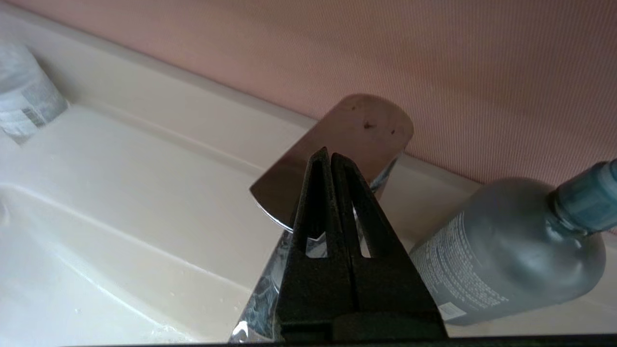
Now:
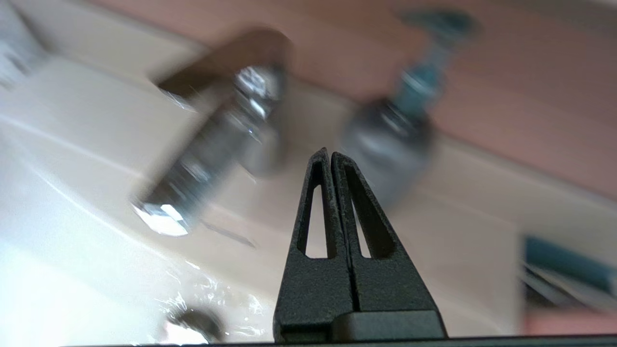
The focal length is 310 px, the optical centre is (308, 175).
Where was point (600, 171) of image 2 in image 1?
out of view
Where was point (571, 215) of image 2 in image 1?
out of view
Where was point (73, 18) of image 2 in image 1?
[99, 64]
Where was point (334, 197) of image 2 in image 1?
on the gripper
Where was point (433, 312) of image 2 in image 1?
on the gripper
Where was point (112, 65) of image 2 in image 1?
[141, 115]
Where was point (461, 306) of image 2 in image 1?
out of view
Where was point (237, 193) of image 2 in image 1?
hidden
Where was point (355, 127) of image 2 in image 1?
[495, 230]
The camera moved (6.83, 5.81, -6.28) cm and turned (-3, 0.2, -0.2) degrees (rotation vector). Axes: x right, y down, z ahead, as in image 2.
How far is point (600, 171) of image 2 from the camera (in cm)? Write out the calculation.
In image 1: out of view, so can't triangulate
Depth ≈ 27.3 cm
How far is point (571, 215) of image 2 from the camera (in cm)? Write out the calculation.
In image 1: out of view, so can't triangulate
Depth ≈ 30.3 cm
